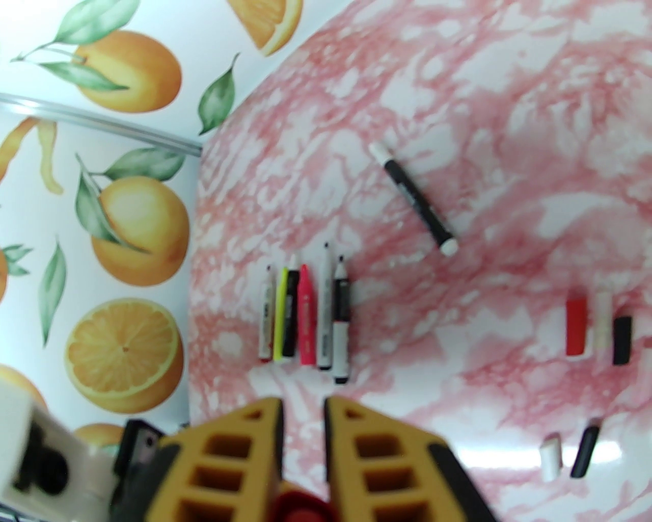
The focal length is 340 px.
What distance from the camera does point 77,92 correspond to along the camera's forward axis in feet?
1.955

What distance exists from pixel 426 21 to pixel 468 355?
1.158 feet

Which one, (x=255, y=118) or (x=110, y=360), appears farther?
(x=110, y=360)

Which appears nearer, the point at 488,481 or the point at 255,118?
the point at 488,481

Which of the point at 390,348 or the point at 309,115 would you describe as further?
the point at 309,115

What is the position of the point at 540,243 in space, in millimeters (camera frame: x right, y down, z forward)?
(169, -2, 200)

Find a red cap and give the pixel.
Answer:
[298, 507]

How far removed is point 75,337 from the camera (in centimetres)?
59.8

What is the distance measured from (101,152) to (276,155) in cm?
52.2

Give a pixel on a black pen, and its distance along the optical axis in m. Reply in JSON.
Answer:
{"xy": [415, 199], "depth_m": 0.282}

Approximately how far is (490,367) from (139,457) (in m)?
0.238

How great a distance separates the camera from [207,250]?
0.664 m

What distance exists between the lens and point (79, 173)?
26.41 inches

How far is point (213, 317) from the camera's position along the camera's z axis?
0.594 m

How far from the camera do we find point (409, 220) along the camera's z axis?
301mm

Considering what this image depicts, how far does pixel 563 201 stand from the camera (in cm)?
18.7

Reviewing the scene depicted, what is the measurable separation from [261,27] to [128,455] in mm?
630

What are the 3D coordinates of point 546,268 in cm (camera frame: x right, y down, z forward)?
(17.0, 1.6, 19.3)

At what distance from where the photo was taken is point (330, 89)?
16.90 inches
